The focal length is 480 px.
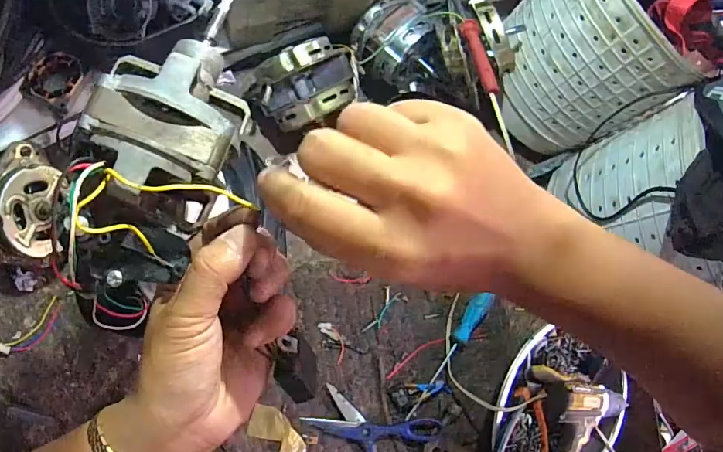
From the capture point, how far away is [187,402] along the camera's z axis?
0.203m

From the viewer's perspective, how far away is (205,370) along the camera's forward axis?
20.7 centimetres

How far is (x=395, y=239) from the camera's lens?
0.175 meters

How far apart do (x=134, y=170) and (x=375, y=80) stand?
0.536 m

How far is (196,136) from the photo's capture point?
21.3 cm

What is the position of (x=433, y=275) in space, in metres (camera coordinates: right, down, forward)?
(0.029, 0.019, 0.187)

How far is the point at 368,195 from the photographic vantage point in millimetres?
178

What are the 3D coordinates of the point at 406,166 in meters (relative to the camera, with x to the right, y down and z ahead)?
(0.017, -0.022, 0.177)

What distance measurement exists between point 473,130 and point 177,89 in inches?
5.30

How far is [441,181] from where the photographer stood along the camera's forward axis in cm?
17.4

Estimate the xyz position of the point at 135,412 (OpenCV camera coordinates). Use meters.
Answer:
(-0.107, 0.094, 0.204)

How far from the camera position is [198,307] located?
20.3cm

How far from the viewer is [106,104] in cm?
19.9

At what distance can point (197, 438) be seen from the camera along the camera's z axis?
0.696 ft
